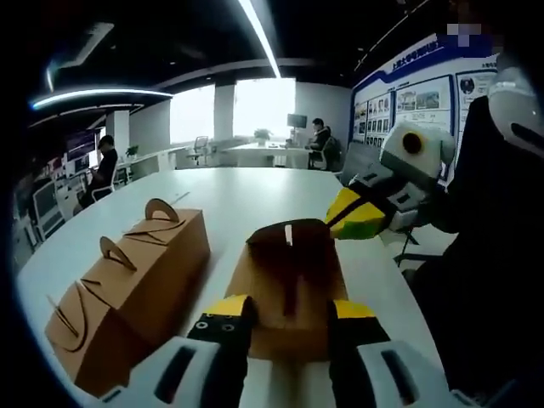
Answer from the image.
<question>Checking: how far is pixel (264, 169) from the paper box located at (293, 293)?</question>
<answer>0.86 m</answer>
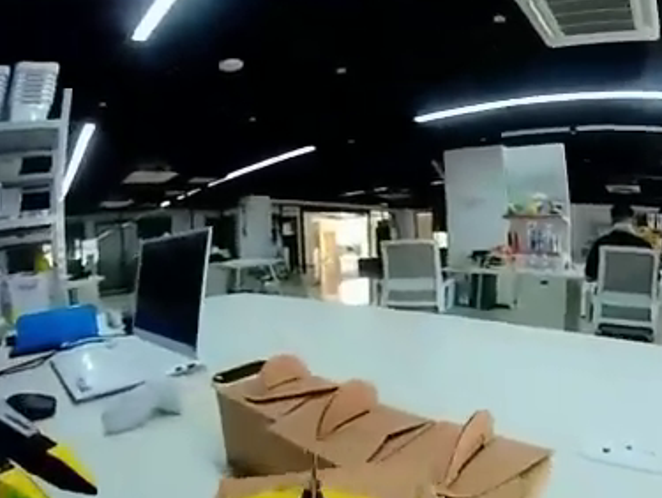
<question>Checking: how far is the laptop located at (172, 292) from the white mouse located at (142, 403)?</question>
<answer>0.34 m</answer>
